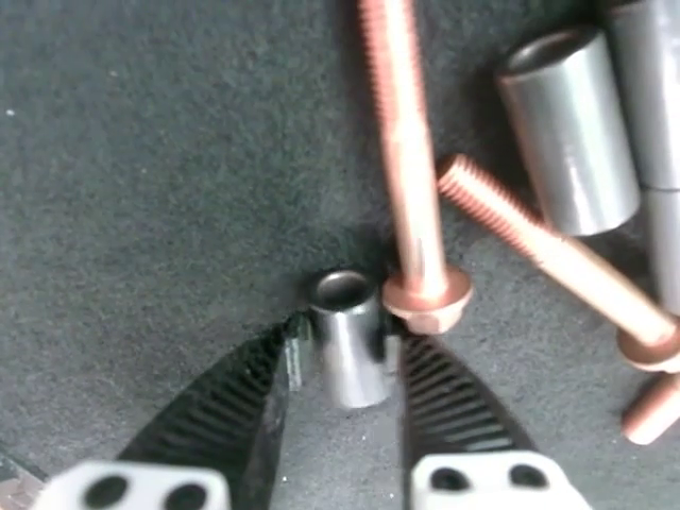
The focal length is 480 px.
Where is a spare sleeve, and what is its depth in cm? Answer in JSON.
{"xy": [563, 134], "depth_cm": 8.4}
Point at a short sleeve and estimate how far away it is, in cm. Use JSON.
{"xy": [350, 341], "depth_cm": 11.7}
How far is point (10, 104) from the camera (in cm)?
10.4
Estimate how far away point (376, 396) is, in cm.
12.8
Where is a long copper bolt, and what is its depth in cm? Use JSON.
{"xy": [406, 159], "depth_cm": 9.6}
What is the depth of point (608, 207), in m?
0.090
